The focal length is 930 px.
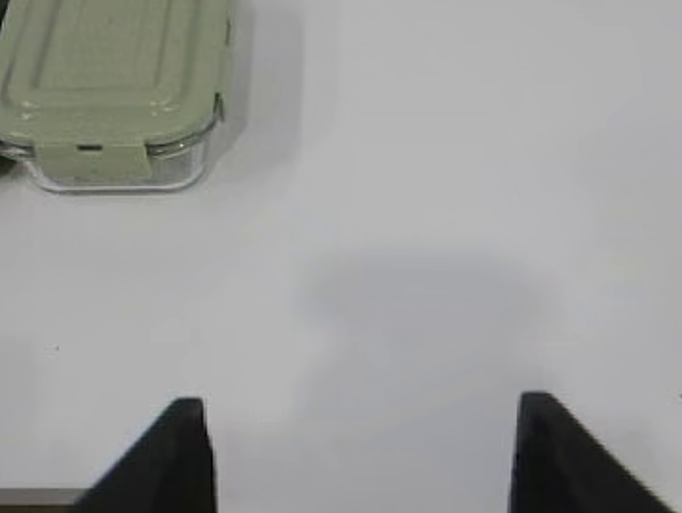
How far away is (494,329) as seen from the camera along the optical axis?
386mm

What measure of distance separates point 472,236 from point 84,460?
18.7 centimetres

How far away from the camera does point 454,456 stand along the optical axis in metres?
0.354

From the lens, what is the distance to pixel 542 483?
10.3 centimetres

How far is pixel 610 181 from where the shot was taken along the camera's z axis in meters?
0.429

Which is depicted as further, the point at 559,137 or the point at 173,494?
the point at 559,137

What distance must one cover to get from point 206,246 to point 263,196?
3.6cm

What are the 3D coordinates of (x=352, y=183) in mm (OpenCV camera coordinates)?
(5, -34, 435)

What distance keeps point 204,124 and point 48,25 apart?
0.299ft

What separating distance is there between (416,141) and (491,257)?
0.076 metres

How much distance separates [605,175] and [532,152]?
0.116 ft

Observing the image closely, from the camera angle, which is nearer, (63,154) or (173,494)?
(173,494)

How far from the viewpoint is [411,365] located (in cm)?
37.7

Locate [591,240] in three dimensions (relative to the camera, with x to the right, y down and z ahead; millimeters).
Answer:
(111, -7, 410)

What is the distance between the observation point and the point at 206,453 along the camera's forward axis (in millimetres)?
109

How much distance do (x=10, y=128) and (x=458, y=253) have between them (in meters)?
0.197

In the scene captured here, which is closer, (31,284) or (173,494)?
(173,494)

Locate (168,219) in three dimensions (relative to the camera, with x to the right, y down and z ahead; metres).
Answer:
(-0.079, -0.017, 0.427)

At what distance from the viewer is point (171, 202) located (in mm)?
433

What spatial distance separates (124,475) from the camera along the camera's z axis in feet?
0.317

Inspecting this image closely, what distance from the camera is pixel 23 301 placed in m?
0.404
